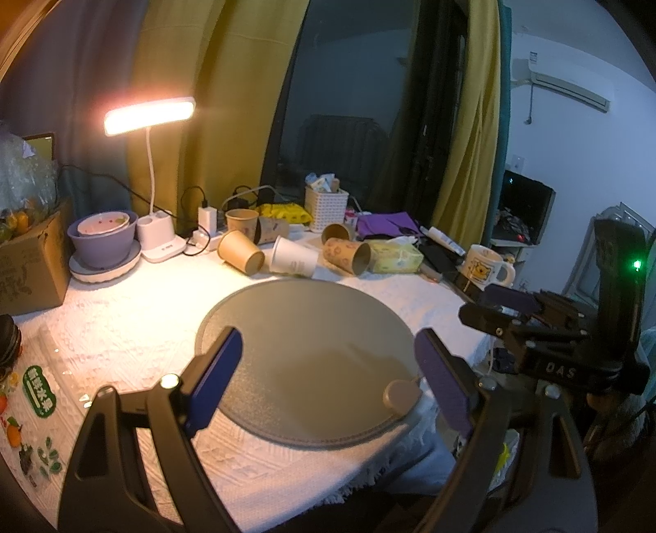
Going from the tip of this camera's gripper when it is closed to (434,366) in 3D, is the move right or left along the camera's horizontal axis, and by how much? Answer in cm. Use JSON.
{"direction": "right", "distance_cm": 4.6}

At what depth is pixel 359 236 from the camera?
700 millimetres

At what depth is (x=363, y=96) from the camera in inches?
31.88

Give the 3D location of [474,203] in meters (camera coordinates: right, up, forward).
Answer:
(0.745, 0.315, 1.085)

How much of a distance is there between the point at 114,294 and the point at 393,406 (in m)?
0.454

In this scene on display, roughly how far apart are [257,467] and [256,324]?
205 millimetres

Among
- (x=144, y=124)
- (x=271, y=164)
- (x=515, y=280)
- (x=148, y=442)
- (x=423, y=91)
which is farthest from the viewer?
(x=515, y=280)

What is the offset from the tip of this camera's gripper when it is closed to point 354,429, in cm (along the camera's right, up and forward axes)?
(3.0, -13.7, 9.2)

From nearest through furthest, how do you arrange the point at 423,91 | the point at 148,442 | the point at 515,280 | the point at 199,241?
the point at 148,442 < the point at 199,241 < the point at 423,91 < the point at 515,280

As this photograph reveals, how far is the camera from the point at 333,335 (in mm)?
349

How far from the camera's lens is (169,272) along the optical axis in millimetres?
413

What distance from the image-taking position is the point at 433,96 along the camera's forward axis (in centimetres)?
96.4

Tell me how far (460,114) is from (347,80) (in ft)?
2.005

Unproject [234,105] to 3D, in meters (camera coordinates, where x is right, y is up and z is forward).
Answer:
(-0.205, 0.360, 0.454)

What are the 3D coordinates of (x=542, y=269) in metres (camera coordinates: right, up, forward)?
(1.719, -0.029, 1.449)

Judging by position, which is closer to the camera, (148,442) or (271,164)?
(148,442)

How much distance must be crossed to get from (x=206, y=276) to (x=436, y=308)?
1.446 ft

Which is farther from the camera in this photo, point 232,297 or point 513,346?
point 232,297

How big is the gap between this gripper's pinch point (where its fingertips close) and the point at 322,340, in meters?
0.218

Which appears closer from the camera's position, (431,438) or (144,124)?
(144,124)

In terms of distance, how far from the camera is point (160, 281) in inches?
15.08

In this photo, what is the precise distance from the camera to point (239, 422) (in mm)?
207

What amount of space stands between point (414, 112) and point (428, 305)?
3.546 ft

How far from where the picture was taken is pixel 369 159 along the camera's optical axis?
1.016m

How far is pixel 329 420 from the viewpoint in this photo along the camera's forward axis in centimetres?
22.9

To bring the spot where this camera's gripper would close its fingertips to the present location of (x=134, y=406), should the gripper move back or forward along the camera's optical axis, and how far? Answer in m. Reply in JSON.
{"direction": "back", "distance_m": 0.073}

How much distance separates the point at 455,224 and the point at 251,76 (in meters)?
1.103
